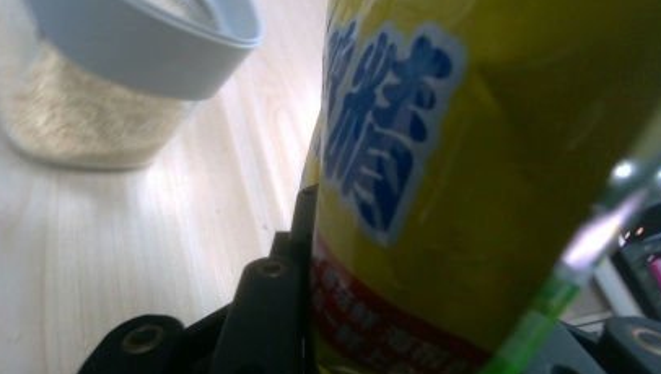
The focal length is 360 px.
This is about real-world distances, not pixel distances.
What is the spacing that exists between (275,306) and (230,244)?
0.497 feet

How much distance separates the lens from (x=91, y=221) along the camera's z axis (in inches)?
6.35

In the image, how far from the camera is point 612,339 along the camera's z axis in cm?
6.4

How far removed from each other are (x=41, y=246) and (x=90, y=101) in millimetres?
63

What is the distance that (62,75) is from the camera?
0.13 metres

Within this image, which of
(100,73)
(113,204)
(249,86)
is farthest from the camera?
(249,86)

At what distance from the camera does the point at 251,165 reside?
254 mm

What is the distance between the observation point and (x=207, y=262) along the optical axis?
19.5 centimetres

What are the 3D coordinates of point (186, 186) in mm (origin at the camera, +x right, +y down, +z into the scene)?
(-85, -1, 206)

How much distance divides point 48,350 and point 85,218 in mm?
56

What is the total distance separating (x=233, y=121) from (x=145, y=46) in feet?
0.48

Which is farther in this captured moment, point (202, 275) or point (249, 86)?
point (249, 86)

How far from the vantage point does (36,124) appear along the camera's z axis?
0.509ft

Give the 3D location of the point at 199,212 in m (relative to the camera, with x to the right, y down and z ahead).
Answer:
(-0.077, 0.015, 0.205)

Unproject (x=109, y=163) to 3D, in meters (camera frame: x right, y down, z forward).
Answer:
(-0.110, -0.012, 0.174)

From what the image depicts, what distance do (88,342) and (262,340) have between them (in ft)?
0.41

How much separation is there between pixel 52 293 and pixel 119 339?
109 millimetres

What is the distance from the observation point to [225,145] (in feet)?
0.80

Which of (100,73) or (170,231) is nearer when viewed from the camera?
(100,73)

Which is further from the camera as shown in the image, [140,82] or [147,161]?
[147,161]

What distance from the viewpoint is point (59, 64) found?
130 mm

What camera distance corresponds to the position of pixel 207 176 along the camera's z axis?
22.1 centimetres

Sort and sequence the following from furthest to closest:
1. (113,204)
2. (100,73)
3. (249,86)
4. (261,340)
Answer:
1. (249,86)
2. (113,204)
3. (100,73)
4. (261,340)
